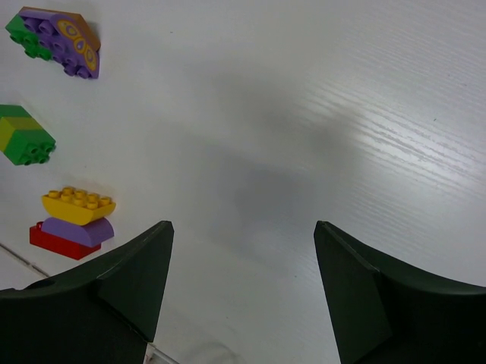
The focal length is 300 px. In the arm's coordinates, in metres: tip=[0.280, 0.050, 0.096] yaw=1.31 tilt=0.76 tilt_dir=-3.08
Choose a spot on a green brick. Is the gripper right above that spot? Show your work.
Green brick: pixel (29, 147)
Going straight down, the gripper lands at: (281, 192)
Offset right in the image ≈ -0.248 m
Offset up in the image ≈ 0.038 m
Image right, in the arm's axes = (cos(yaw), sin(yaw)) = (cos(1.31), sin(1.31)) = (0.258, 0.966)
Image up, in the arm's axes = (-sin(yaw), cos(yaw)) = (-0.966, 0.258)
Move = offset right × image right + offset up × image up = -0.248 × (0.258, 0.966) + 0.038 × (-0.966, 0.258) = (-0.101, -0.230) m
New position = tip + move = (0.280, 0.050) + (-0.101, -0.230) = (0.179, -0.180) m
Distance to move = √((-0.101)² + (-0.230)²) = 0.251 m
Lined up (within 0.02 m)? 0.251 ≥ 0.02, so no
